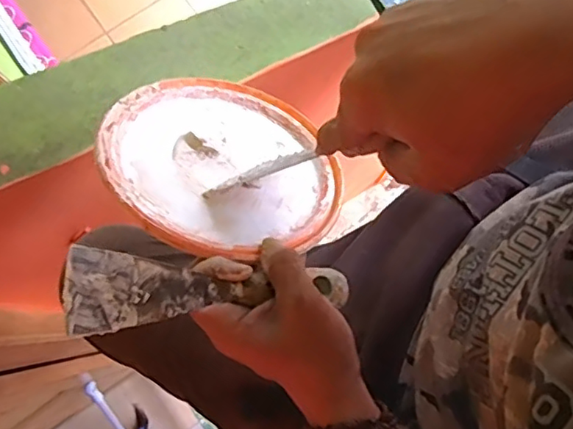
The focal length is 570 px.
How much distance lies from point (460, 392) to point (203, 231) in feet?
0.605

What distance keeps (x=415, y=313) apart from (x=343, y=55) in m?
0.355

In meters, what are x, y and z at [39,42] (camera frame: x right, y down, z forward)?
(-1.073, -0.749, 2.457)

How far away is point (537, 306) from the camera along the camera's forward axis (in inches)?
11.09

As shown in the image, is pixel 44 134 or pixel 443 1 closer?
pixel 443 1

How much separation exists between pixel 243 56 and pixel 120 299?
389 mm

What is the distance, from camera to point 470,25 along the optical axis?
0.212m

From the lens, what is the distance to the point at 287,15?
667 mm

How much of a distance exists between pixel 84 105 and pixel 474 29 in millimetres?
427

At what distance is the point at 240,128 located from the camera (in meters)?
0.447

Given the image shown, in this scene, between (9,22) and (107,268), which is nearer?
(107,268)

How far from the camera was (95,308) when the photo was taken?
11.84 inches

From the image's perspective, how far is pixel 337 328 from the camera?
1.109 feet

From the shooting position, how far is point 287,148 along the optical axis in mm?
443

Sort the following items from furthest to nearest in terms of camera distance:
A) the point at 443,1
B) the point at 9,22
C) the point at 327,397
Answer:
the point at 9,22, the point at 327,397, the point at 443,1

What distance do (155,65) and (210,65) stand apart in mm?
58

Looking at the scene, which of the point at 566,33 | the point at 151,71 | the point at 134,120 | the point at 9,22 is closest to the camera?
the point at 566,33

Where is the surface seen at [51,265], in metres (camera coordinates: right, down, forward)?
(-0.297, 0.065, 0.714)

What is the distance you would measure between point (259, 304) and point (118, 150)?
0.482 ft

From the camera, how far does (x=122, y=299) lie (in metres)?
0.309

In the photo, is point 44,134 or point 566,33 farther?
point 44,134

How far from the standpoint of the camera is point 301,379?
0.332 m

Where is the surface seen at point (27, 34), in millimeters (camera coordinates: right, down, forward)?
(-1127, -782, 2461)
